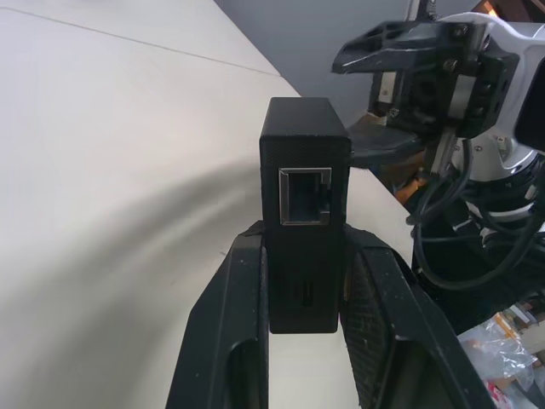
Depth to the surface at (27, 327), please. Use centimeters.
The surface at (27, 327) sits about 13.1 cm away.
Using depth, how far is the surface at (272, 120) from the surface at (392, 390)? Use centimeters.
Roughly 6.9 cm in a straight line.
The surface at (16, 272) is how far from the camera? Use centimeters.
Its depth is about 14.2 cm.
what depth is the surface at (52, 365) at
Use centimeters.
Roughly 12.8 cm from the viewpoint.
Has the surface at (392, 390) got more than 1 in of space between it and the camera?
yes
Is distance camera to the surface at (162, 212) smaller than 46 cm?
yes
